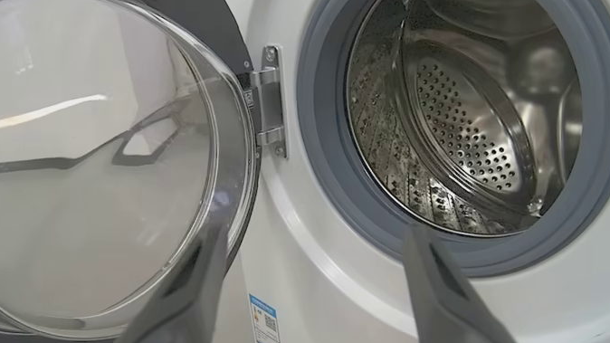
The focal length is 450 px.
[request] Is the point at (350, 141) or the point at (8, 32) the nearer one? Reply in plain English.
[reply] Checking the point at (350, 141) against the point at (8, 32), the one with less depth is the point at (8, 32).
[request] Identify whichever of the point at (577, 197) and the point at (509, 60) lies farther from the camera. Reply in plain English.
[reply] Out of the point at (577, 197) and the point at (509, 60), the one further from the camera is the point at (509, 60).
[request] i need the depth for the point at (309, 86)
Reply in plain English.
[reply] Relative to the camera, the point at (309, 86) sits at a depth of 49.7 centimeters.
[request] Given 100 centimeters, is the point at (453, 128) nearer the camera than that? (Y/N)
[reply] Y.
